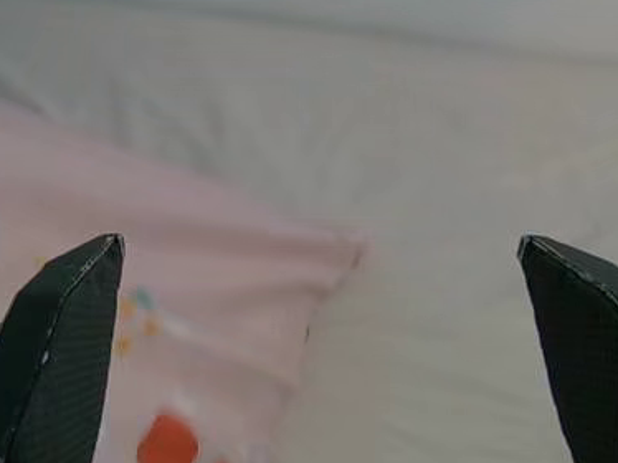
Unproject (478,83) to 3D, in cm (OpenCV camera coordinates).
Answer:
(21.6, -19.0, 85.3)

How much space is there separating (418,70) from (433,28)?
0.339 feet

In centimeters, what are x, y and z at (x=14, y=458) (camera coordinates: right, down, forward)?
(-3.0, 2.3, 6.8)

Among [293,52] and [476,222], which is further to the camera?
[293,52]

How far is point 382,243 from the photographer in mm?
594

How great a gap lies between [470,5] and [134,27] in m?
0.45

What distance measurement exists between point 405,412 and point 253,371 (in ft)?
0.35

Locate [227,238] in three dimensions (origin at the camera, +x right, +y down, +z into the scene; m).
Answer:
(-0.065, 0.005, 0.529)

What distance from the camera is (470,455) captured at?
0.46 metres

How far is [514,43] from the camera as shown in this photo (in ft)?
3.06

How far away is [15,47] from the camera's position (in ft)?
2.56

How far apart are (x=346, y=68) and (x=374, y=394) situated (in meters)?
0.48

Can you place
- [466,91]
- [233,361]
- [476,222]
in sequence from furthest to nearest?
[466,91]
[476,222]
[233,361]

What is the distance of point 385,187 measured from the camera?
0.66 metres

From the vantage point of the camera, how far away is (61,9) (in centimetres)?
85.5

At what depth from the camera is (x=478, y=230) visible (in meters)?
0.63

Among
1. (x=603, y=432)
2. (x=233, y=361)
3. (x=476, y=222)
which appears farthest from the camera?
(x=476, y=222)

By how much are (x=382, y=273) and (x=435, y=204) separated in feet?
0.41

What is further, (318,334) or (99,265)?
(318,334)

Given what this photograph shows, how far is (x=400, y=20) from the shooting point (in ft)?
3.00

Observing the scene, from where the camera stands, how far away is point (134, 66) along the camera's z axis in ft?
2.54

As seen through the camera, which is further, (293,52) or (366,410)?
(293,52)

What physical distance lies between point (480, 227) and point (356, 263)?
0.14 meters
